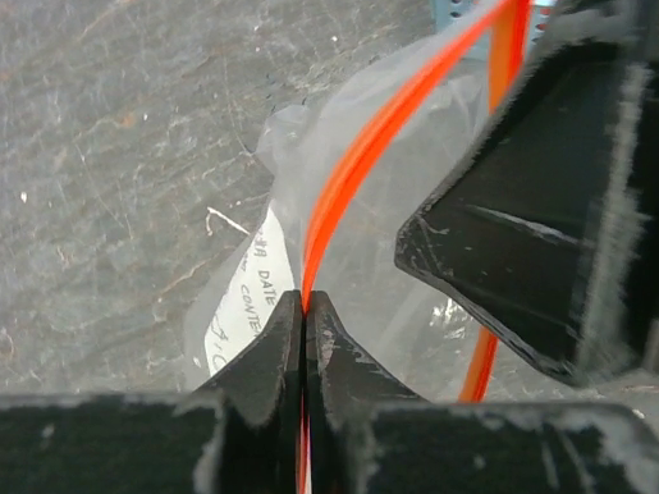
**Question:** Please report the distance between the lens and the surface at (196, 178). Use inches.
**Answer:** 17.1 inches

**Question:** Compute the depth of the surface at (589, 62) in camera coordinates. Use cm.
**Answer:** 9.1 centimeters

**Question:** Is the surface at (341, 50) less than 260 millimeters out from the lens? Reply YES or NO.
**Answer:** NO

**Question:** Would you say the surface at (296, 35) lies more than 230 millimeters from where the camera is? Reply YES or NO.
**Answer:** YES

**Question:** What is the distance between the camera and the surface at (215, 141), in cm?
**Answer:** 44.0 centimeters

